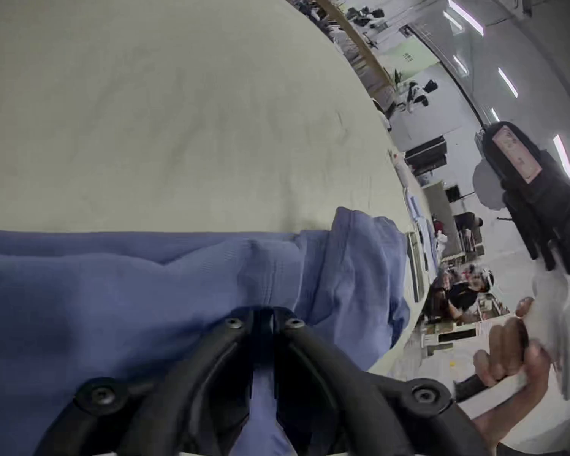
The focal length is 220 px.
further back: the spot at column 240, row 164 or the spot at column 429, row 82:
the spot at column 429, row 82
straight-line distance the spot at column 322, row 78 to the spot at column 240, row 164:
339 mm
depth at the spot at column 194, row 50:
129 mm
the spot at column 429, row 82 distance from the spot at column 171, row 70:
4446 mm
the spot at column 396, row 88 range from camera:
3145 mm
